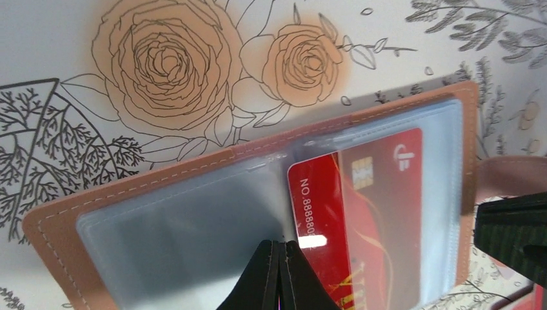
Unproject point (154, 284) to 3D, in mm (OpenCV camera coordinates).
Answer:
(-38, 41, 87)

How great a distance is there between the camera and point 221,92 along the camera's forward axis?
3.37 inches

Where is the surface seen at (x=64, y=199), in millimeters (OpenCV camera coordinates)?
(-59, 13, 78)

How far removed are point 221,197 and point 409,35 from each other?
8.7 centimetres

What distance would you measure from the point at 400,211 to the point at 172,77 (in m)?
0.10

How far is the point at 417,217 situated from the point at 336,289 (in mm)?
44

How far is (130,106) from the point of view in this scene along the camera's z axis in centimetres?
7.9

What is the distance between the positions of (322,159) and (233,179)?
0.03m

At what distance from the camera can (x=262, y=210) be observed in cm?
9.2

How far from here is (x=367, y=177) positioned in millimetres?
99

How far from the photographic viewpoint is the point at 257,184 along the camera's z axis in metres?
0.09

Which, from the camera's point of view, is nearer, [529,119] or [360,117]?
[360,117]

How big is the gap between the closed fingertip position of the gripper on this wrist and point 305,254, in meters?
0.01

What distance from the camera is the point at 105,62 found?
0.243ft

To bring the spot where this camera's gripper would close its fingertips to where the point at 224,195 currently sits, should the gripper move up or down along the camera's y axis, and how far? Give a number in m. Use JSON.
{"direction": "up", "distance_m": 0.022}

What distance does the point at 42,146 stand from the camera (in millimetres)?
75

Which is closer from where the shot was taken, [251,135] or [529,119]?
[251,135]

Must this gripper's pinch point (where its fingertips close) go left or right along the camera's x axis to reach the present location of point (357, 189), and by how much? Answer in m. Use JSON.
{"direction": "right", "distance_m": 0.027}

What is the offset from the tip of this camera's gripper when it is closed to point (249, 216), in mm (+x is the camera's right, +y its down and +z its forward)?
(-10, -14, -4)

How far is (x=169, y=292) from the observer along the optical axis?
0.294 ft

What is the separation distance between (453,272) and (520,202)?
0.161 feet

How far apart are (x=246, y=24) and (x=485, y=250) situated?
130mm

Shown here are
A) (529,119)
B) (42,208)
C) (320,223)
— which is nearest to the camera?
(42,208)

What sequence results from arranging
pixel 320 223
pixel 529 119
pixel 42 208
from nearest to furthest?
pixel 42 208 → pixel 320 223 → pixel 529 119

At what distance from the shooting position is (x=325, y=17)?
89mm

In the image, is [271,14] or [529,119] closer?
[271,14]

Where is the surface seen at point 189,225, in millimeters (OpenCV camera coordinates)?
(-26, 22, 86)
